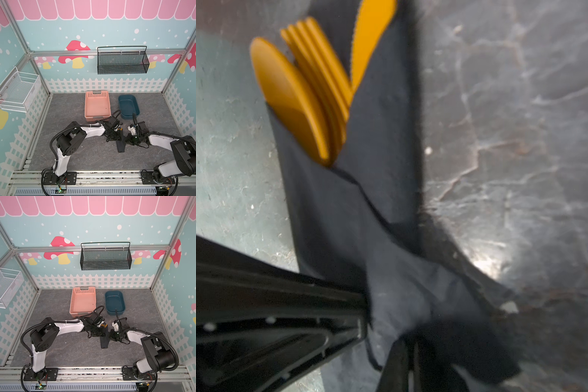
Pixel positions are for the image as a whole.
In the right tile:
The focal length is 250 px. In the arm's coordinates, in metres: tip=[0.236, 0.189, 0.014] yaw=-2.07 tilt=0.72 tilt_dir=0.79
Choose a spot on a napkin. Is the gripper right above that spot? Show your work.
Napkin: pixel (409, 287)
Going straight down, the gripper lands at: (417, 348)
Gap right in the picture ≈ 0.001 m
Gap up in the picture ≈ 0.029 m
Picture right, in the arm's axes = (cos(yaw), sin(yaw)) = (cos(-2.07), sin(-2.07)) = (-0.479, -0.878)
Picture up, in the arm's axes = (-sin(yaw), cos(yaw)) = (0.878, -0.479)
Move = gap right · picture right + gap up · picture up = 0.001 · (-0.479, -0.878) + 0.029 · (0.878, -0.479) = (0.025, -0.015) m
Goal = tip + move = (0.236, 0.189) + (0.025, -0.015) = (0.261, 0.174) m
Distance to move = √(0.025² + (-0.015)²) = 0.029 m
Lined up (within 0.02 m)? 0.029 ≥ 0.02, so no
